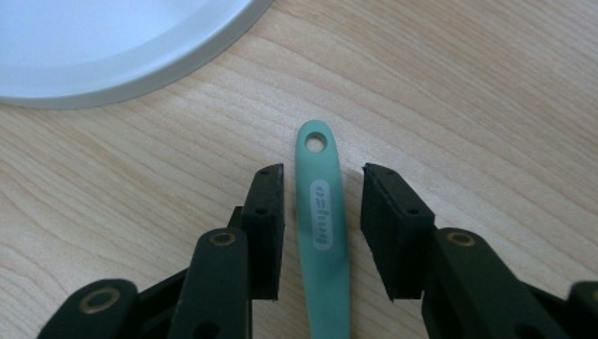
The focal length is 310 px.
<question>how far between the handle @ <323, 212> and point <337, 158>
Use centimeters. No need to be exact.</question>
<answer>2</answer>
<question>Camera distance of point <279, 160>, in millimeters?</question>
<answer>119</answer>
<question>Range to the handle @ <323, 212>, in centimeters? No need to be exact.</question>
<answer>11</answer>
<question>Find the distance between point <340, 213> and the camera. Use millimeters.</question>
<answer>110</answer>
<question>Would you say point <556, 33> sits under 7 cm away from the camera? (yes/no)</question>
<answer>No.</answer>
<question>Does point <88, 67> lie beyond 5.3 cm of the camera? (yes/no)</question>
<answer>Yes.</answer>
